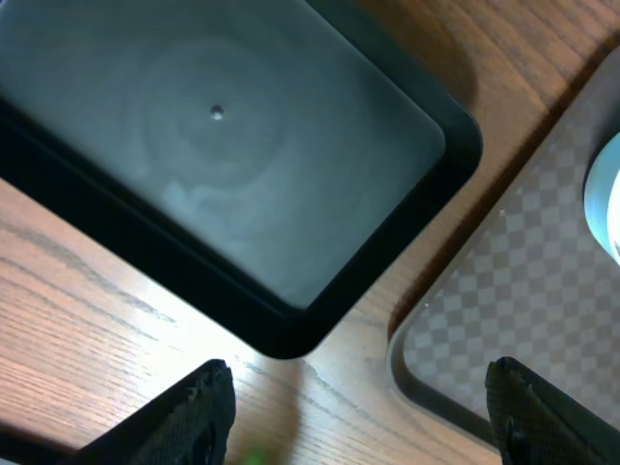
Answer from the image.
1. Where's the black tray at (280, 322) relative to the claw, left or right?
Left, I think.
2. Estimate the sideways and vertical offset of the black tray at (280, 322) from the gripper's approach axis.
Move the gripper 5.3 cm to the left and 11.2 cm down.
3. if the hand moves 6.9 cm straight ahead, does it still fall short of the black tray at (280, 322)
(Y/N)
Y.
